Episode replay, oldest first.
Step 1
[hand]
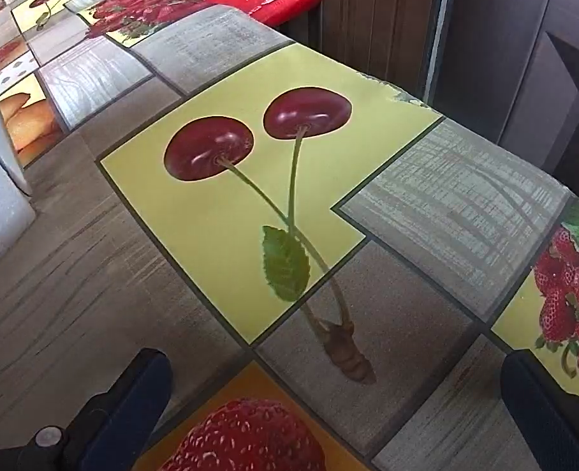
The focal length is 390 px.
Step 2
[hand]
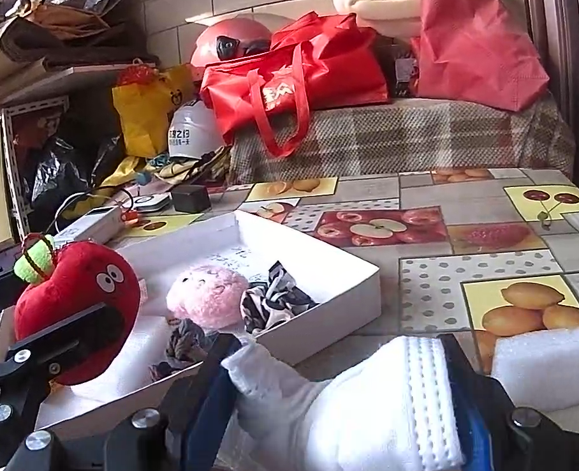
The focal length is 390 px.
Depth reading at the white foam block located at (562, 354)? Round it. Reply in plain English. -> Depth: 16 cm.
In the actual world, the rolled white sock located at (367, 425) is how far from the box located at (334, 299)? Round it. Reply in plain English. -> My estimate is 18 cm.
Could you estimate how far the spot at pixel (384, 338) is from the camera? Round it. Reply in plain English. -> Roughly 28 cm from the viewpoint.
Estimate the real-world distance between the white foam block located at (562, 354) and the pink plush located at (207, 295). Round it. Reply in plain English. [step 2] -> About 25 cm, straight-line.
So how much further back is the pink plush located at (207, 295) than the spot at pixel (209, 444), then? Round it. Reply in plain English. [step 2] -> The pink plush located at (207, 295) is 22 cm farther back.
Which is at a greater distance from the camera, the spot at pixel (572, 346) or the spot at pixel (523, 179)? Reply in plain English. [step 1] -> The spot at pixel (523, 179) is the farther one.
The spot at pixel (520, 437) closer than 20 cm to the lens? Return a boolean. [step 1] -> True
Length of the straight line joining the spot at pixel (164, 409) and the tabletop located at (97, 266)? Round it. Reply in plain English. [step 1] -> Around 6 cm.
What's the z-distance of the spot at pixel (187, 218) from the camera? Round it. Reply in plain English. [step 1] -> Depth: 15 cm.
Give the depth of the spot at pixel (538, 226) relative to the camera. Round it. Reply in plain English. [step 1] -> 13 cm from the camera.
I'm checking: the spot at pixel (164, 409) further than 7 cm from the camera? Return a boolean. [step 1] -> True
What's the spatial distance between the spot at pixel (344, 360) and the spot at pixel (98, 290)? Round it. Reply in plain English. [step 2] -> They're about 17 cm apart.
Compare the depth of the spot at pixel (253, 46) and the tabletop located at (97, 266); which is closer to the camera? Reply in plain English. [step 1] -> I'd say the tabletop located at (97, 266).
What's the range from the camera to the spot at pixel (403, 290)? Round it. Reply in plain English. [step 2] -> Around 34 cm.
